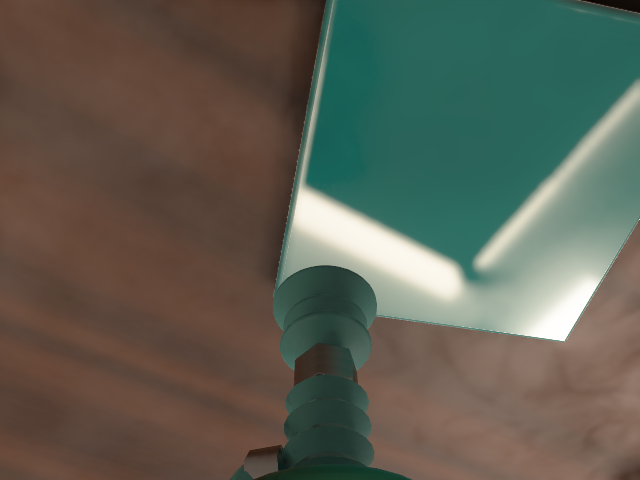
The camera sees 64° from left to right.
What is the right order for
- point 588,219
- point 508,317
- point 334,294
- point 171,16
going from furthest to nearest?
point 508,317 → point 588,219 → point 171,16 → point 334,294

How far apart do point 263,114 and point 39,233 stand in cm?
8.8

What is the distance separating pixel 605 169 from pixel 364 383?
0.120m

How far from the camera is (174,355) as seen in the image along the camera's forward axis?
204 mm

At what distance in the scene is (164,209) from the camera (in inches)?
6.63

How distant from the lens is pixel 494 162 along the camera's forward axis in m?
0.151

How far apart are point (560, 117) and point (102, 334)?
0.175m

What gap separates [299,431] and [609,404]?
186 mm

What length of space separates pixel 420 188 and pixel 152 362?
0.416 ft

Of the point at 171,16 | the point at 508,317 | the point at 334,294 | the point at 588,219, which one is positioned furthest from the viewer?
the point at 508,317

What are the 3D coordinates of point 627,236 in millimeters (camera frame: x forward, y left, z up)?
(166, -99, 1)

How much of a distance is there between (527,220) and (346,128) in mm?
65

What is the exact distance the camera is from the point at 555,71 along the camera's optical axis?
13.7cm

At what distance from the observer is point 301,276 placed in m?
0.117

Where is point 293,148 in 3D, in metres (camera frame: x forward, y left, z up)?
(0.157, 0.008, 0.028)

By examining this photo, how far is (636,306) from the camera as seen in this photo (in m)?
0.192

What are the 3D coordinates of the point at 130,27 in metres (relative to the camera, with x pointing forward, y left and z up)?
(0.138, 0.051, 0.057)

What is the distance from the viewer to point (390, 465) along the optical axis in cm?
24.3

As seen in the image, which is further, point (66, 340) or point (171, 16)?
point (66, 340)

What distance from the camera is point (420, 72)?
0.137m

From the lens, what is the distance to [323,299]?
0.112 metres

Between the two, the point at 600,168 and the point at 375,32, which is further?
the point at 600,168

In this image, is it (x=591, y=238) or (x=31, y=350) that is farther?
(x=31, y=350)
